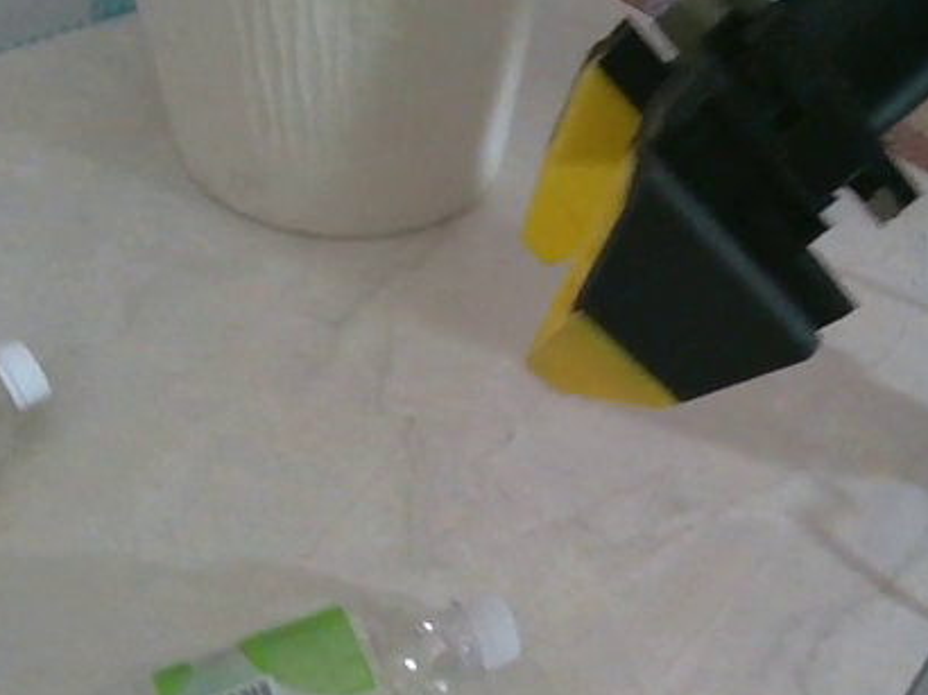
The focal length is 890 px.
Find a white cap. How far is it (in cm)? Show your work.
Pixel: (10, 358)
Endpoints: (1, 343), (40, 404)
Apparent span = √((40 - 1)² + (404 - 343)²) = 72 px
Real span ≈ 3.2 cm
Distance = focal length · real span / apparent span = 890 · 3.2 / 72 = 39.6 cm
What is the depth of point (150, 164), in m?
0.563
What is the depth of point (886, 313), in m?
0.597
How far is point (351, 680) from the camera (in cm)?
32.8
